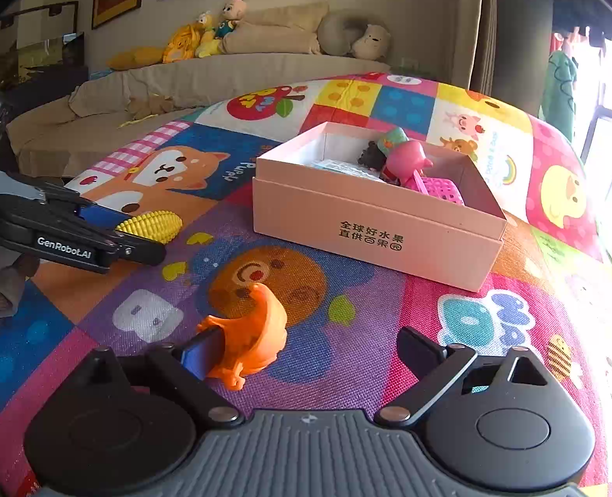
Which one's nearer, the spot at pixel (458, 119) or the spot at pixel (348, 275)? Answer in a sentence. I'd say the spot at pixel (348, 275).
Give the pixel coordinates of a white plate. I don't see the white plate anywhere in the frame.
Give a pixel on a beige sofa, and its distance along the optical axis in inches. (188, 82), 48 inches
What's the range from the camera to the pink cardboard box at (368, 230)? Measure in inches. A rough figure will do. Tell me briefly. Close to 8 inches.
